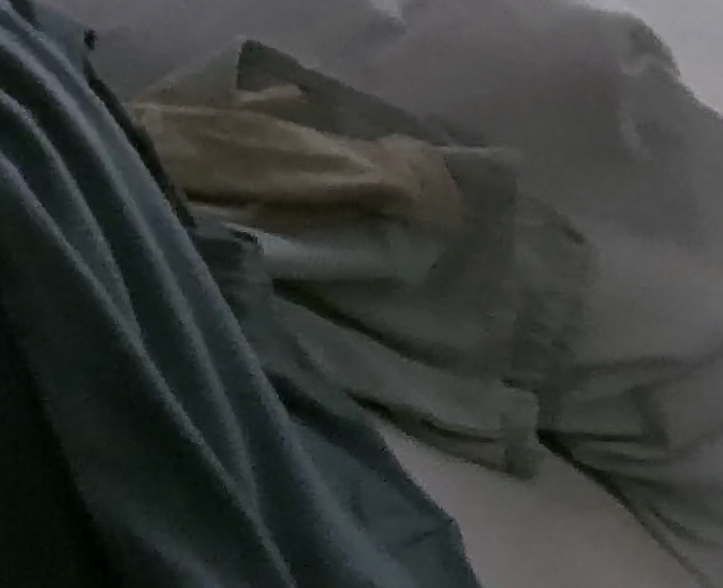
In camera coordinates, the bed @ (549, 511) has a depth of 46.0 cm.
In camera coordinates, the spot at pixel (690, 158) has a depth of 57.9 cm.
The spot at pixel (264, 147) has a depth from the camera of 43.6 cm.
The spot at pixel (492, 88) sits 53.3 cm from the camera.
Judging by eye, the spot at pixel (472, 255) is 48.1 cm from the camera.
Relative to the camera, the spot at pixel (311, 388) sits at a depth of 35.7 cm.
When the spot at pixel (669, 180) and the spot at pixel (201, 280) are compared by distance to the camera, the closer is the spot at pixel (201, 280).
